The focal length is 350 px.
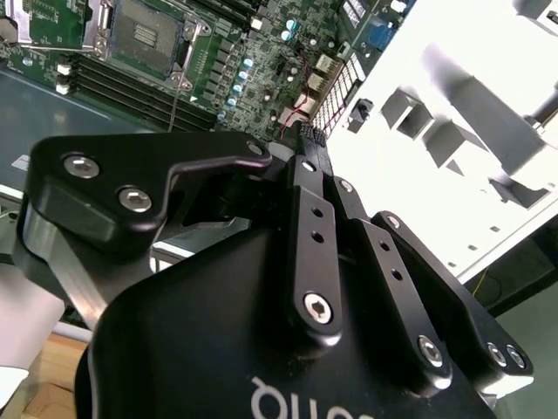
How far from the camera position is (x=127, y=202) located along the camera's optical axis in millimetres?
73

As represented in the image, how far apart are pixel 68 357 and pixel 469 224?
1096 millimetres

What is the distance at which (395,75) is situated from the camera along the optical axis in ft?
0.561

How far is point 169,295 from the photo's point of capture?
64 mm

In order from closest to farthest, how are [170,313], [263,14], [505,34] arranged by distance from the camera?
[170,313], [263,14], [505,34]

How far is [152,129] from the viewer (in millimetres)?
362

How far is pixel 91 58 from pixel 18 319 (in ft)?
0.969

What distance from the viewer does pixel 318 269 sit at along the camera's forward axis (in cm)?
8.0

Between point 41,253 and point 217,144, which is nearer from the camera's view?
point 41,253

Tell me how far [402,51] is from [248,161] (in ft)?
0.344

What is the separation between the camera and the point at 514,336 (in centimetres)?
173.8

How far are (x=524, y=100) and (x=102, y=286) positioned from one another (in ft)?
1.319

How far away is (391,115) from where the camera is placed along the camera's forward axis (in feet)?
1.095

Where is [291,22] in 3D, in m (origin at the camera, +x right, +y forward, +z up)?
(0.012, 0.284, 0.153)

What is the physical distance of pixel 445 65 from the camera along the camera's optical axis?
31.9 cm

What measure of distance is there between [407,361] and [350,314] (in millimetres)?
17

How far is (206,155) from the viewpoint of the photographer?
101mm

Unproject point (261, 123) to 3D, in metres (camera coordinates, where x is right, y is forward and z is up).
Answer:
(-0.015, 0.351, 0.086)

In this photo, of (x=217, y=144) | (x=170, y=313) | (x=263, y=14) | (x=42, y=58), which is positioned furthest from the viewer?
(x=42, y=58)

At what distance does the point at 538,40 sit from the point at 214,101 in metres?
0.297

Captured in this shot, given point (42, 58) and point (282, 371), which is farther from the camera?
point (42, 58)

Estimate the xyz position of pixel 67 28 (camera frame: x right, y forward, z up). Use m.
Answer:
(-0.186, 0.303, 0.160)
